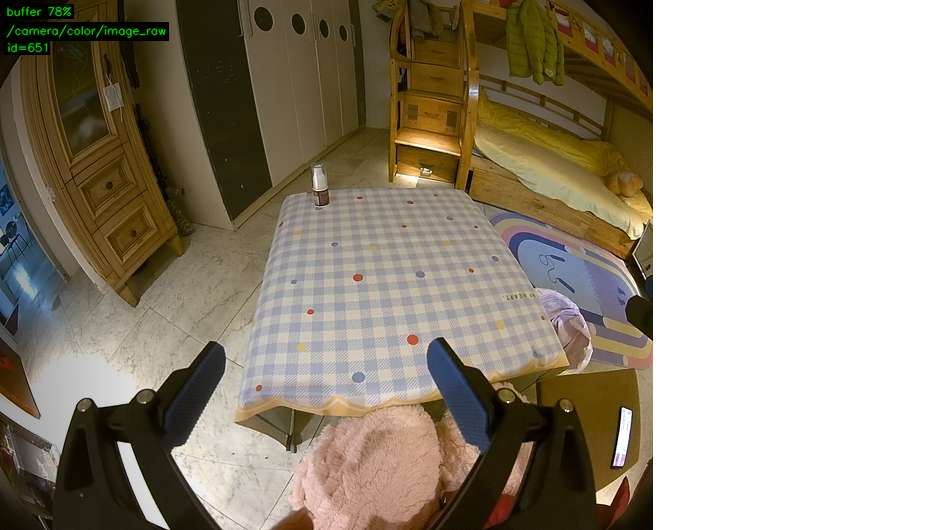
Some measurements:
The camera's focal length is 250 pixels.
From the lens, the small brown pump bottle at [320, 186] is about 19.5 inches away.
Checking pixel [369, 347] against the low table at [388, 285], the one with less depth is pixel [369, 347].
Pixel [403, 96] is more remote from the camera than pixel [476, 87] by 17.9 inches.
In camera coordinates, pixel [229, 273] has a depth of 40.8 inches.
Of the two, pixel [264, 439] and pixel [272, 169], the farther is pixel [272, 169].
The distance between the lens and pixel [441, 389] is 3.6 inches.
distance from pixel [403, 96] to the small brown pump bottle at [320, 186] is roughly 54.1 inches
